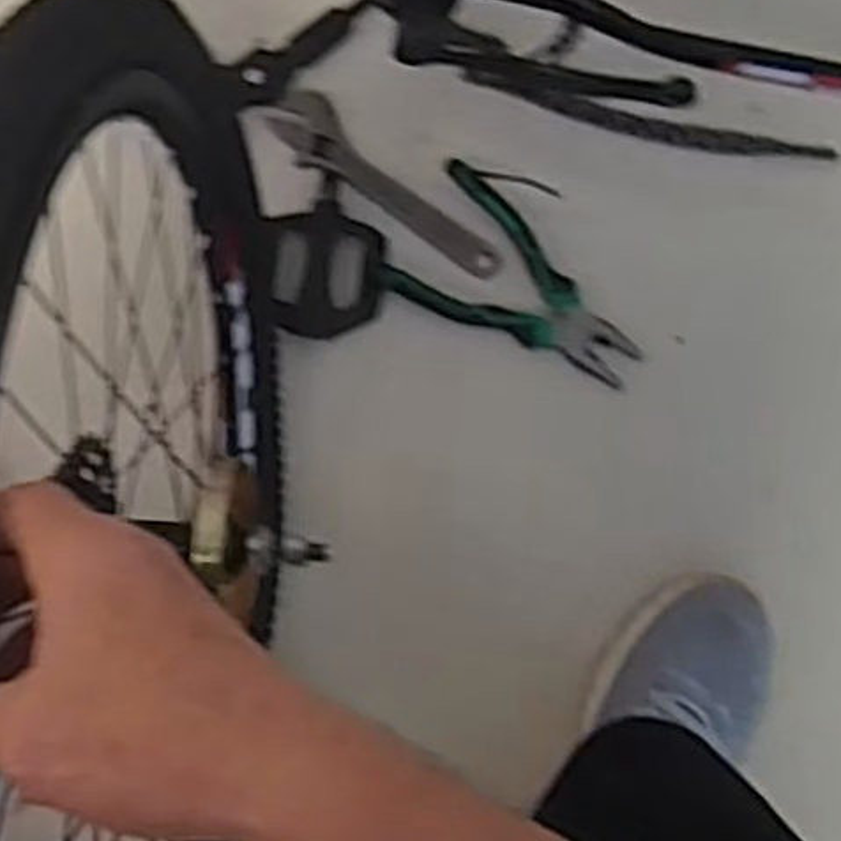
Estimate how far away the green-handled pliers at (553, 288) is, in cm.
88.1
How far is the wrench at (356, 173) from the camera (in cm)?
90.2
